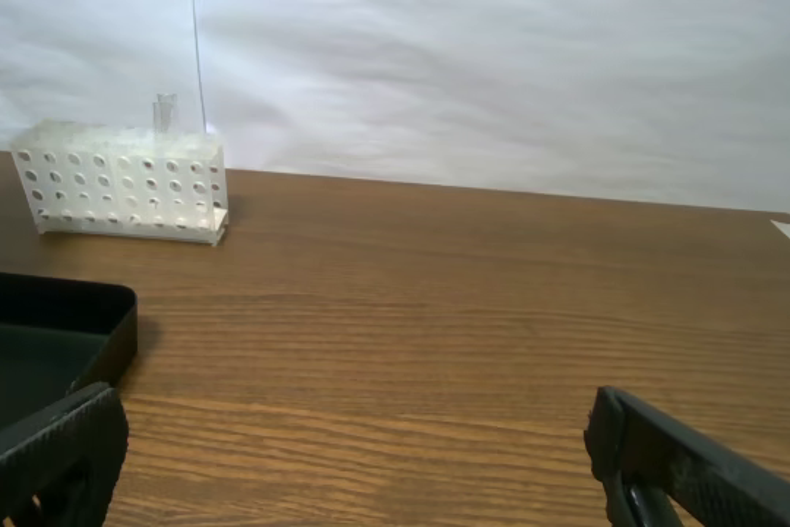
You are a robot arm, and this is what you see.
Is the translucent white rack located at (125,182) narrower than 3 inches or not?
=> No
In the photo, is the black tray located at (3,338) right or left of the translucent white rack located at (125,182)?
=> left
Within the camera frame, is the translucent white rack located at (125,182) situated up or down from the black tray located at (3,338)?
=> up
